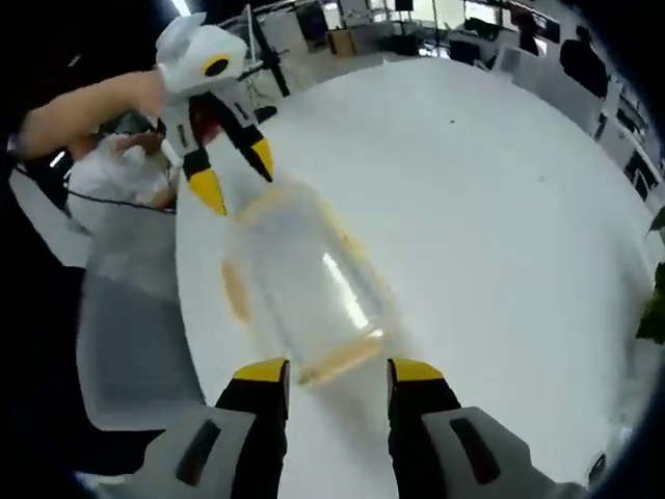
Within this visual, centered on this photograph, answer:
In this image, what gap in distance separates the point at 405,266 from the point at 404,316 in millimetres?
55

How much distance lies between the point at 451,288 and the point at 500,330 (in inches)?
2.93

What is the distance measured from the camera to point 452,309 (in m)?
0.20

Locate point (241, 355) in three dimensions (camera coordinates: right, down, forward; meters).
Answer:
(-0.113, 0.119, 0.227)

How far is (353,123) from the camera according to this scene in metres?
0.39

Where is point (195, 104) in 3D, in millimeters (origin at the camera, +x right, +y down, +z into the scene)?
(-150, -162, 157)

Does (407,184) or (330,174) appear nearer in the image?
(407,184)

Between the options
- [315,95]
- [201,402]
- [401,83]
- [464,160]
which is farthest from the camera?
[315,95]

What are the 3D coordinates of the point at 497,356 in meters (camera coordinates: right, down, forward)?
(0.164, 0.102, 0.162)

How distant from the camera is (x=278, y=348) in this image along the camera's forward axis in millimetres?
222

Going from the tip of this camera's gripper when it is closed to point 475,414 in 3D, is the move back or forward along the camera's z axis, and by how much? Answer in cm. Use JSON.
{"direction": "back", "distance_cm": 7.9}

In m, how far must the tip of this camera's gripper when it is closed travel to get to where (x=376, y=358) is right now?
0.09

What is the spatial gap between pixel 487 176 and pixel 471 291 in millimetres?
191

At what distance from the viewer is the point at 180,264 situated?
324 mm

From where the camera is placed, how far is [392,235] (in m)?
0.25

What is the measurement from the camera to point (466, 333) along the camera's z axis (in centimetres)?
18.3

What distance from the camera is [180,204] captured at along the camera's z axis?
1.380 feet

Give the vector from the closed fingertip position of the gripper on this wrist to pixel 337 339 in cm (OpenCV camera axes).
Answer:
(-1.0, 3.0, 8.6)

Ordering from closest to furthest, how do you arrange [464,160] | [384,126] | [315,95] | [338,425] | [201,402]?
[338,425] < [201,402] < [464,160] < [384,126] < [315,95]

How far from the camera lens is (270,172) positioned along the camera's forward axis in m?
0.22

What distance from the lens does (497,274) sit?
0.652 feet

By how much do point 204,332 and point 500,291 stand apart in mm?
374

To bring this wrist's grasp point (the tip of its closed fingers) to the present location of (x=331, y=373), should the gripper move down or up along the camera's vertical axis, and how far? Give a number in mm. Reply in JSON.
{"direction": "down", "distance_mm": 63}

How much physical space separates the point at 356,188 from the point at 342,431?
0.988ft

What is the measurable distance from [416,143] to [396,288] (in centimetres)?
25.5

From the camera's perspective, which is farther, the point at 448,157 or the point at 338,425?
the point at 448,157

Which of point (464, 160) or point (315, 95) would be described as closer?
point (464, 160)
